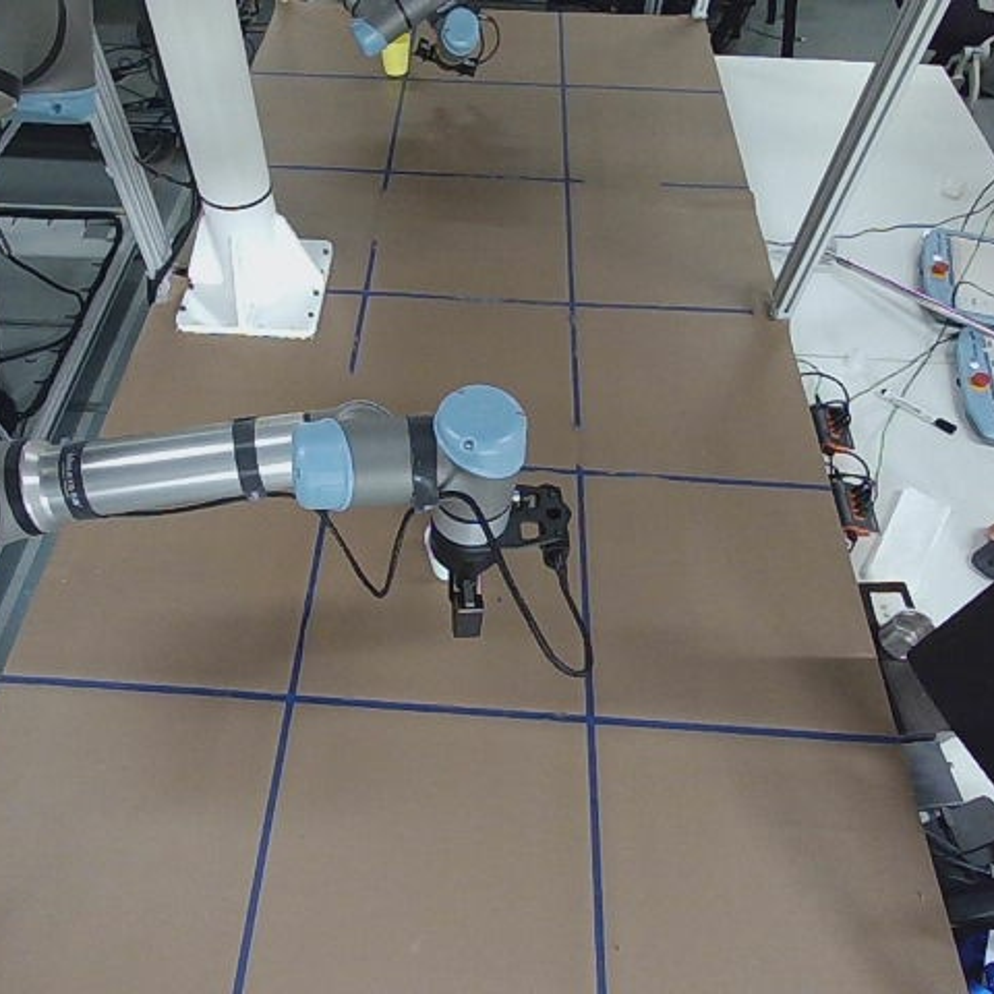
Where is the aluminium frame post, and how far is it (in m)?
(903, 48), 1.030 m
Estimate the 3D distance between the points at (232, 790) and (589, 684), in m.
0.481
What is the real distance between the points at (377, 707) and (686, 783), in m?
0.404
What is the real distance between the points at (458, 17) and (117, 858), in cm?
156.6
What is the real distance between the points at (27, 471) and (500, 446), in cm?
44.4
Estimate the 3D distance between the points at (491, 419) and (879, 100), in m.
0.905
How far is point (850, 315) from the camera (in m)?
1.608
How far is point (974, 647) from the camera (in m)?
0.882
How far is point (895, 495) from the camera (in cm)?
133.3
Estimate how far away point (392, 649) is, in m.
1.065
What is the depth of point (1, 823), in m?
0.936
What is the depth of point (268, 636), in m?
1.077
